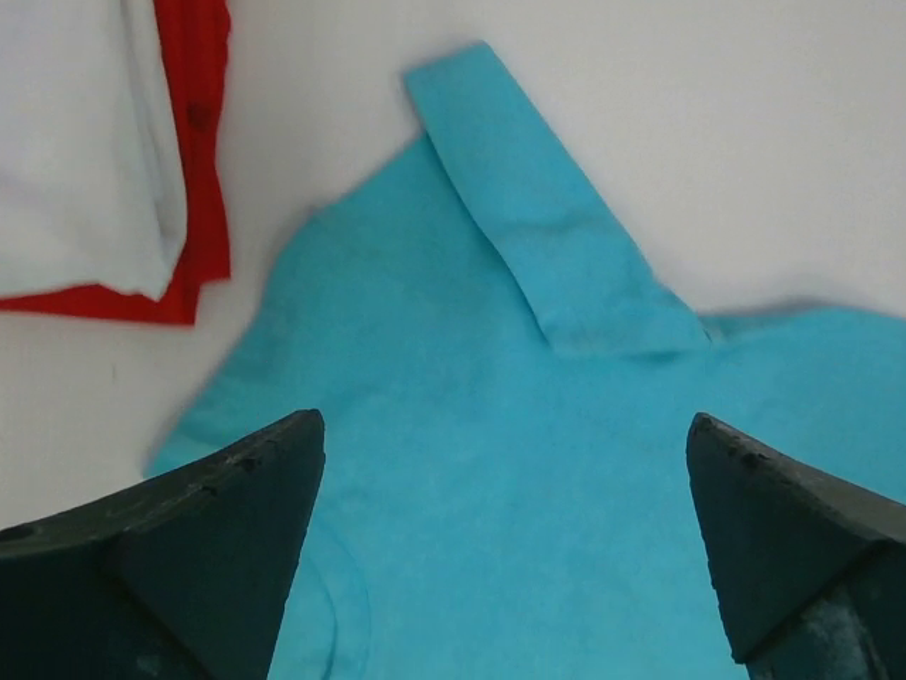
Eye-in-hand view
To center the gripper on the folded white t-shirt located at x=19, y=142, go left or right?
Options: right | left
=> left
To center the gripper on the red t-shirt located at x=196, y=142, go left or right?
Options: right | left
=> left
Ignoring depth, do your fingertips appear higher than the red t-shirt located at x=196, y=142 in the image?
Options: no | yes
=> no
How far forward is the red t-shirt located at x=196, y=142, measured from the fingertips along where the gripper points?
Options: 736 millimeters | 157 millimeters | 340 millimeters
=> 157 millimeters
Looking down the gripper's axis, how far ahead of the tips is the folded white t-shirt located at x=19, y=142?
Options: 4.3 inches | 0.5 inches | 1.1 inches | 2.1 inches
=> 4.3 inches
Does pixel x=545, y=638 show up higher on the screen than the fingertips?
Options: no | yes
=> no
